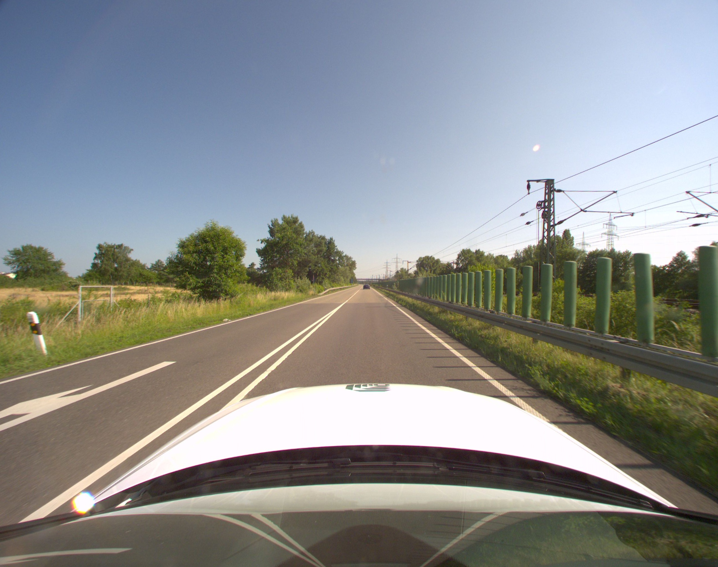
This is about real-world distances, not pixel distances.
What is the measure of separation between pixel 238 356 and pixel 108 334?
20.0 ft

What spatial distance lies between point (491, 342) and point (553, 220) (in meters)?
15.7

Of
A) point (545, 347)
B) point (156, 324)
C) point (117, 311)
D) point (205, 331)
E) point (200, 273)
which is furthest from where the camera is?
point (200, 273)

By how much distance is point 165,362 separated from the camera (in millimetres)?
5405

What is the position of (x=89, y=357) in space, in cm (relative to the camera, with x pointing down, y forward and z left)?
(166, 602, 615)

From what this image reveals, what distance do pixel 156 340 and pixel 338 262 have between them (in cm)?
5493

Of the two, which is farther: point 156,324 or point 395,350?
point 156,324

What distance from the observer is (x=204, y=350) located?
6.47 metres

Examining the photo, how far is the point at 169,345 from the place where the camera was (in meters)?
6.92

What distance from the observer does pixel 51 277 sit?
216 feet

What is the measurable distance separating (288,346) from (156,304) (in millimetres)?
10643

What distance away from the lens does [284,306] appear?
1872 centimetres

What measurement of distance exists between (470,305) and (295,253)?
25.3 m

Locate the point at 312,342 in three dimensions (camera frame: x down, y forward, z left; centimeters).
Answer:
(157, 710, 137)

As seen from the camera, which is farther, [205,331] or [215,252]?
[215,252]

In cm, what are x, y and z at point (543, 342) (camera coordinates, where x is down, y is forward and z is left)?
(124, 555, -371)

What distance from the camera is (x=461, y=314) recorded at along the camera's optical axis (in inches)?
403

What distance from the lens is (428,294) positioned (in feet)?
53.0

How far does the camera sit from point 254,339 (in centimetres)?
770

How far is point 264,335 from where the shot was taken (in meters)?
8.04

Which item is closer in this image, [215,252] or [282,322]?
[282,322]

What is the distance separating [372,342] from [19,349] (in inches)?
344

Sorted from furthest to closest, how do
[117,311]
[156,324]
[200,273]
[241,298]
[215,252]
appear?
[200,273], [241,298], [215,252], [117,311], [156,324]
